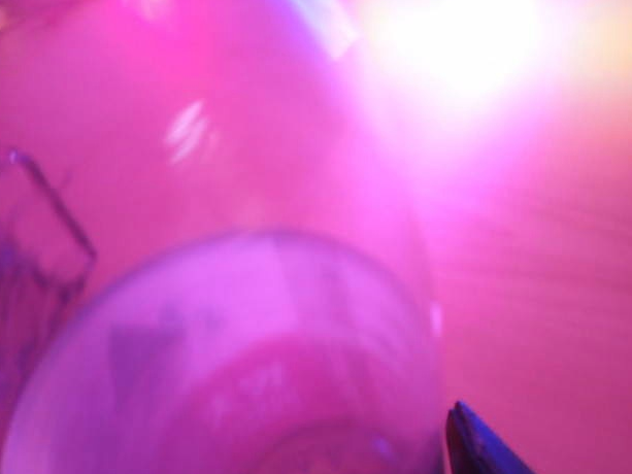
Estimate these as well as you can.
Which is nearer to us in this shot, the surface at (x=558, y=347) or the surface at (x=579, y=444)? the surface at (x=579, y=444)
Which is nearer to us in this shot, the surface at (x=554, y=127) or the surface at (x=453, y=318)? the surface at (x=453, y=318)
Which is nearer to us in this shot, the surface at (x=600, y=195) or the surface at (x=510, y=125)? the surface at (x=600, y=195)
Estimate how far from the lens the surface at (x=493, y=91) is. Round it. around 35 cm
